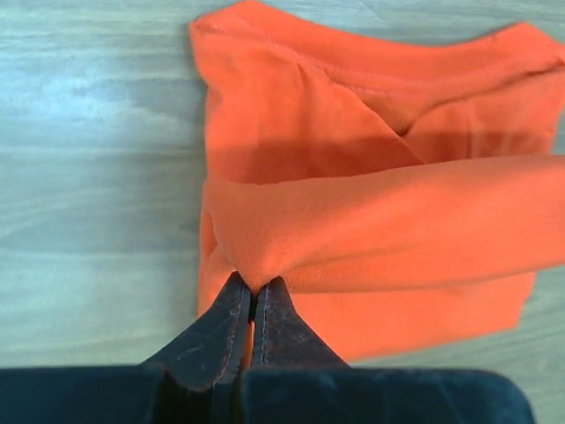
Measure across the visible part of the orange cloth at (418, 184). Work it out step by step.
Real size ≈ 18.5 cm
Edge pixels: (418, 46), (418, 347)
Size in pixels = 347 − 46 = 301 px
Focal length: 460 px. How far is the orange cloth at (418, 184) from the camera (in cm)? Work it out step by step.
Distance = focal length × real size / size in pixels = 460 × 18.5 / 301 = 28.3 cm
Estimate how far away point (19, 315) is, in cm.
24.9
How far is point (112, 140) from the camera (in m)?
0.234
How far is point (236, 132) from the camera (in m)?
0.240
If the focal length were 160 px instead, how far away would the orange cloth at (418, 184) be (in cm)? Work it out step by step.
Distance = focal length × real size / size in pixels = 160 × 18.5 / 301 = 9.8 cm
